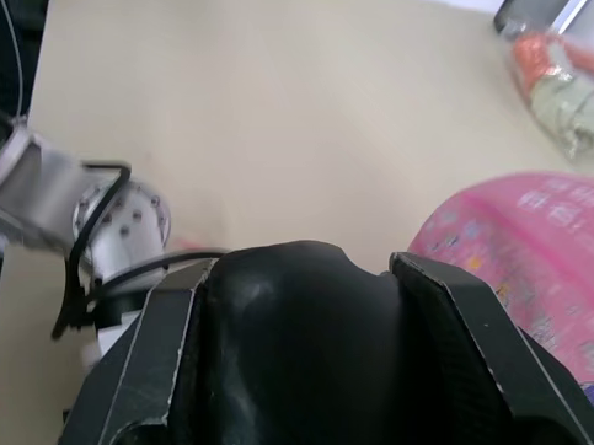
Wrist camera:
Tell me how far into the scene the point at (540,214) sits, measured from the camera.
27.6 cm
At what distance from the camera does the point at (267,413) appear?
6.6 cm
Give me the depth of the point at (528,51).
67.7 cm
